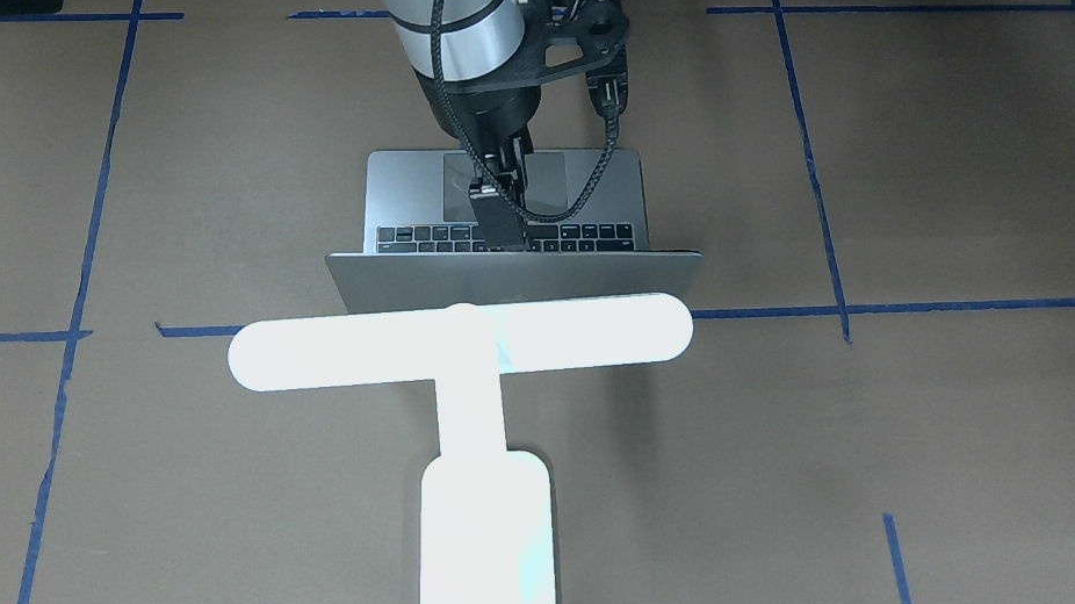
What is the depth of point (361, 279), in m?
0.660
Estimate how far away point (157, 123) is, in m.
0.918
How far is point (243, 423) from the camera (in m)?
0.785
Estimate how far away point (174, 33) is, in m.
0.968
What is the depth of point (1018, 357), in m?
0.847
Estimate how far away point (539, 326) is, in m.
0.481
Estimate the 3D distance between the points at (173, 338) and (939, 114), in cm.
90.7
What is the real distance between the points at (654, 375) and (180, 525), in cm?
47.7
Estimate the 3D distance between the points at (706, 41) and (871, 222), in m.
0.294
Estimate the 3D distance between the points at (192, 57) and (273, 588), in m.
0.601
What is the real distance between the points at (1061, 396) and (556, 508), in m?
0.537
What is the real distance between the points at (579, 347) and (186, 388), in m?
0.494
